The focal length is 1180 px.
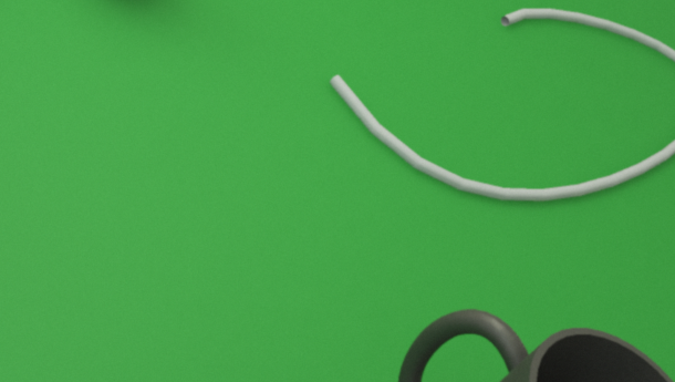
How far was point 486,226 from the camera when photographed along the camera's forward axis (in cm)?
65.4

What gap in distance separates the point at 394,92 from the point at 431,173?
6.3cm

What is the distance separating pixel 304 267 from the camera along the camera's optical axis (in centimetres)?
57.1

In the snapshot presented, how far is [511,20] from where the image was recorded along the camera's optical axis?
0.790 meters

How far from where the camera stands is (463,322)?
47.0 cm

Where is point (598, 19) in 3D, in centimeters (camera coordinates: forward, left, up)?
(84.3, -18.5, 12.2)

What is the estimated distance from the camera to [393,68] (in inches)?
27.77

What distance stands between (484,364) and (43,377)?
8.80 inches

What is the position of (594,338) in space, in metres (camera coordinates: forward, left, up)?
(0.460, -0.100, -0.057)

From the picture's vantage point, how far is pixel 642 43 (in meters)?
0.862

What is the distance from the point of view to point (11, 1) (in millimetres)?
591

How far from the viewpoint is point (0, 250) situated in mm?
496

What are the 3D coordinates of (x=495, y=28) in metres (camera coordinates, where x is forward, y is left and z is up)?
(0.785, -0.105, 0.108)

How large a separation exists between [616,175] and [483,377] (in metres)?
0.207

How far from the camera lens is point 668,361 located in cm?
65.4
